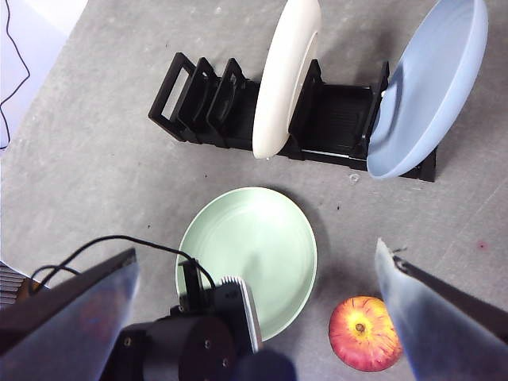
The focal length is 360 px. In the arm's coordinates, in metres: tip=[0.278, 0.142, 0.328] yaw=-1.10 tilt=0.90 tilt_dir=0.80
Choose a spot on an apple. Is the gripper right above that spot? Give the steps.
Apple: at (362, 335)
Spot straight below the gripper: (355, 326)
Error right in the picture: about 0.005 m
Error up in the picture: about -0.007 m
Picture right, in the arm's axes = (cos(yaw), sin(yaw)) = (cos(-1.10), sin(-1.10)) = (0.454, -0.891)
Picture up, in the arm's axes = (-sin(yaw), cos(yaw)) = (0.891, 0.454)
Move = error right * picture right + error up * picture up = 0.005 * (0.454, -0.891) + (-0.007) * (0.891, 0.454) = (-0.004, -0.008) m
New position = tip + move = (0.278, 0.142) + (-0.004, -0.008) = (0.274, 0.134) m
Distance to move = sqrt((-0.004)^2 + (-0.008)^2) = 0.009 m
Lined up (within 0.02 m)? 0.009 < 0.02, so yes
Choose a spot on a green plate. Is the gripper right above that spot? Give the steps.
Green plate: at (251, 234)
Spot straight below the gripper: (355, 326)
Error right in the picture: about -0.136 m
Error up in the picture: about 0.126 m
Picture right, in the arm's axes = (cos(yaw), sin(yaw)) = (cos(-1.10), sin(-1.10)) = (0.454, -0.891)
Picture up, in the arm's axes = (-sin(yaw), cos(yaw)) = (0.891, 0.454)
Move = error right * picture right + error up * picture up = -0.136 * (0.454, -0.891) + 0.126 * (0.891, 0.454) = (0.051, 0.178) m
New position = tip + move = (0.278, 0.142) + (0.051, 0.178) = (0.329, 0.320) m
Distance to move = sqrt(0.051^2 + 0.178^2) = 0.185 m
Lined up (within 0.02 m)? 0.185 >= 0.02, so no
